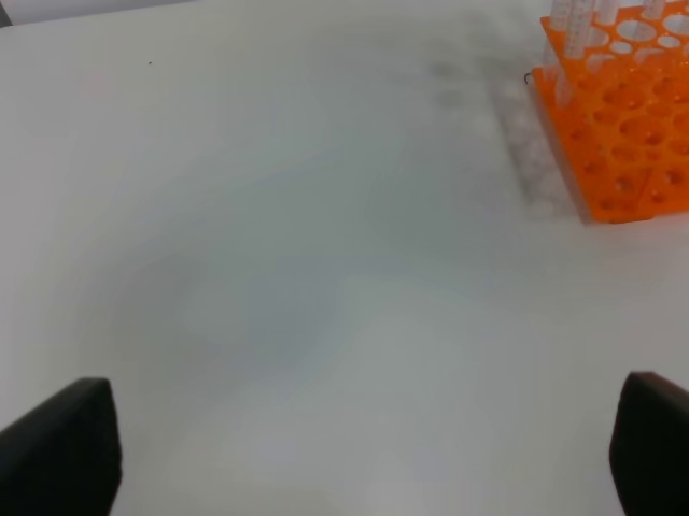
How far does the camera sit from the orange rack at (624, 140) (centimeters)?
Roughly 41.2 centimeters from the viewpoint.

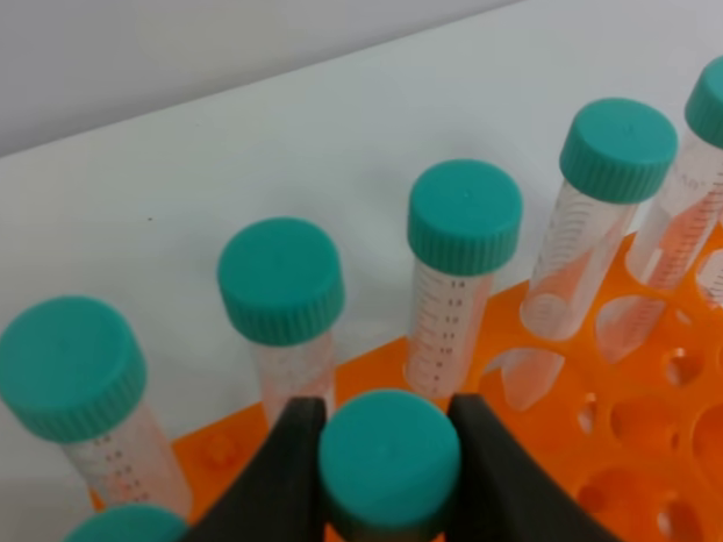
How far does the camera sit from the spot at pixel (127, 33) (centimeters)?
Roughly 35.8 centimeters from the viewpoint.

